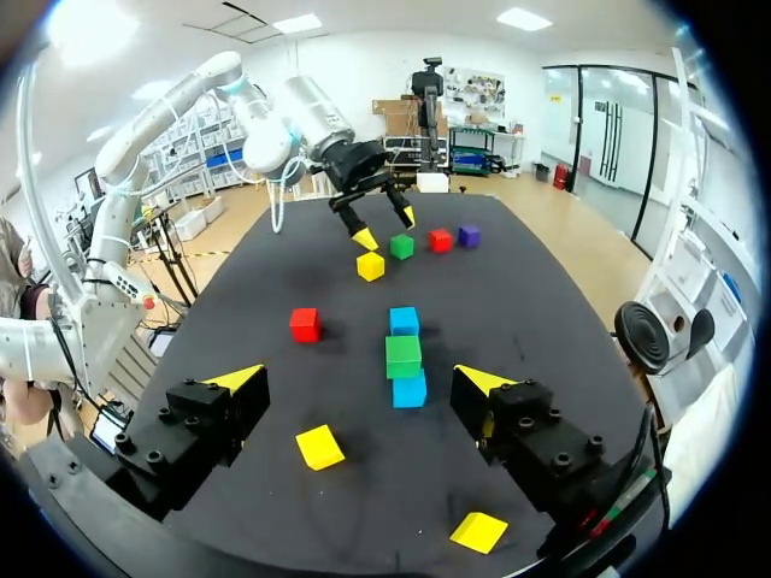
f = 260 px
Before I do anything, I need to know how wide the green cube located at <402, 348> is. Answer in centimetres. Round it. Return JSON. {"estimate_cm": 3}
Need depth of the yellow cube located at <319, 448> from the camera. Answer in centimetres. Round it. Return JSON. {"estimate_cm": 17}
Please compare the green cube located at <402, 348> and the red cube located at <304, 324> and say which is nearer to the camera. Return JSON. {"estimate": "green cube"}
